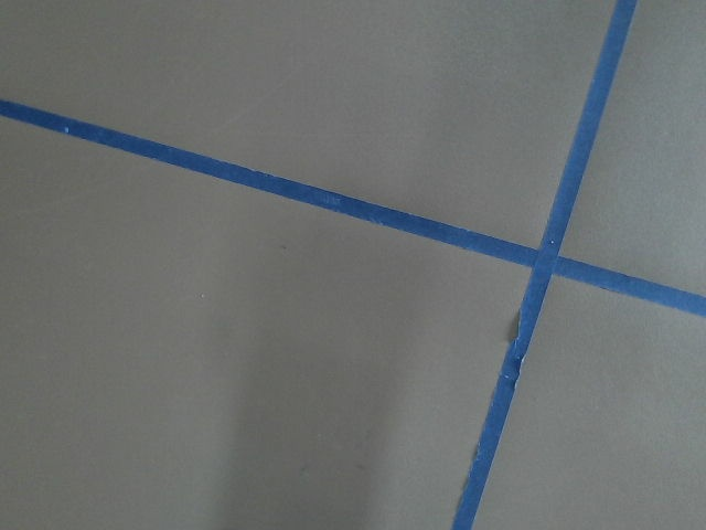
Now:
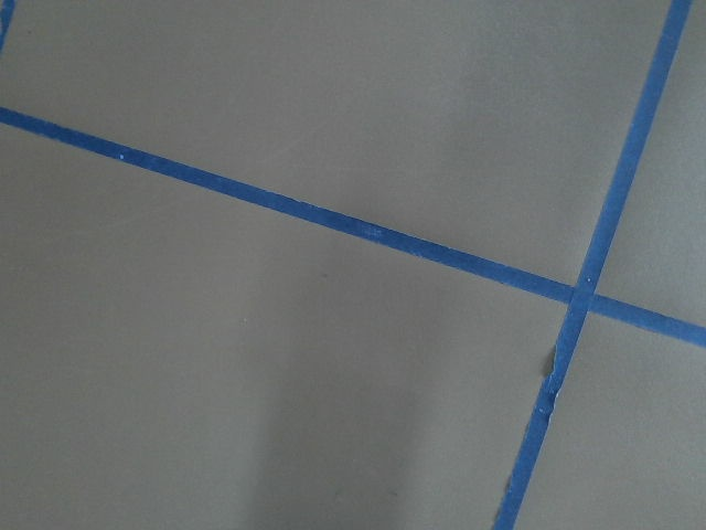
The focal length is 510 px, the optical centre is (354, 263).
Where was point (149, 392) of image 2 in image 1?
[106, 374]
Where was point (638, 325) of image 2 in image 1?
[602, 286]
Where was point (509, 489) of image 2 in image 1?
[476, 457]
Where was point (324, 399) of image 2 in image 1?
[287, 374]
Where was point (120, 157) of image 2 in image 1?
[66, 130]
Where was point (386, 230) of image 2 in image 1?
[345, 197]
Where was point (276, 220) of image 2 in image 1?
[231, 191]
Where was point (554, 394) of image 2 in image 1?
[519, 360]
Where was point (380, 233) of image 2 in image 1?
[338, 201]
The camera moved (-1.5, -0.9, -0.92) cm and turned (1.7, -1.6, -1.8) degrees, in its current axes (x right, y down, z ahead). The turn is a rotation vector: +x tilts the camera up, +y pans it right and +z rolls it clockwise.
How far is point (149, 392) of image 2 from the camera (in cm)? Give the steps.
In image 1: (106, 374)
Lens distortion: small
Corrected for the turn = (106, 374) rotated by (-1.7, 1.6, 1.8) degrees = (118, 381)
Parallax in x = 118 − 149 = -31 px
Pixels from centre = 118 − 354 = -236 px
Depth = (focal length × move right − pixels from centre × move ahead) / parallax = (510 × (-1.5) − (-236) × (-0.92)) / (-31) = (-765 − 217.12) / (-31) = -982.12 / (-31) = 31.7 cm
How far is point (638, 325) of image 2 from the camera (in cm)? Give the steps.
In image 1: (602, 286)
Lens distortion: small
Corrected for the turn = (602, 286) rotated by (-1.7, 1.6, 1.8) degrees = (619, 310)
Parallax in x = 619 − 638 = -19 px
Pixels from centre = 619 − 354 = 265 px
Depth = (focal length × move right − pixels from centre × move ahead) / parallax = (510 × (-1.5) − 265 × (-0.92)) / (-19) = (-765 − (-243.8)) / (-19) = -521.2 / (-19) = 27.4 cm
